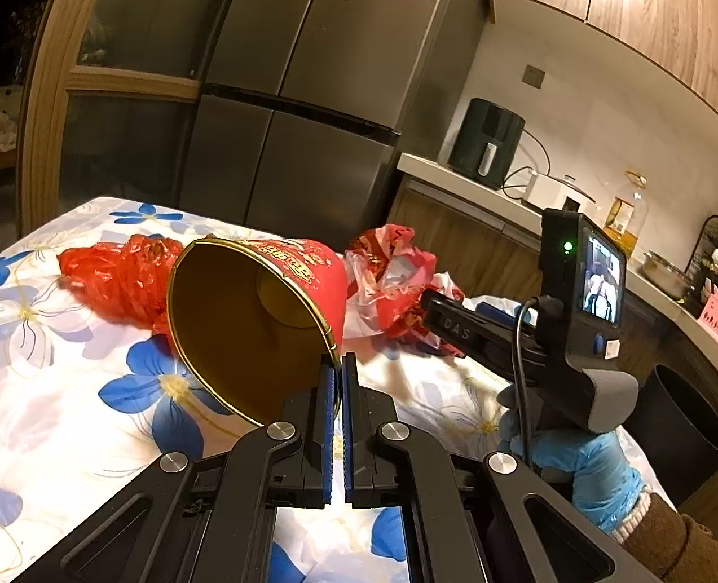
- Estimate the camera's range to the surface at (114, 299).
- 20.0 centimetres.
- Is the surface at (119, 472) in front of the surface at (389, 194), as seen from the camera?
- Yep.
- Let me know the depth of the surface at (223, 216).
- 106.1 centimetres.
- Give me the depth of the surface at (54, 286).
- 20.0 centimetres.
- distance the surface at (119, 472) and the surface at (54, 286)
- 17.9 centimetres.
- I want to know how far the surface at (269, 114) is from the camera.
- 88.4 centimetres.
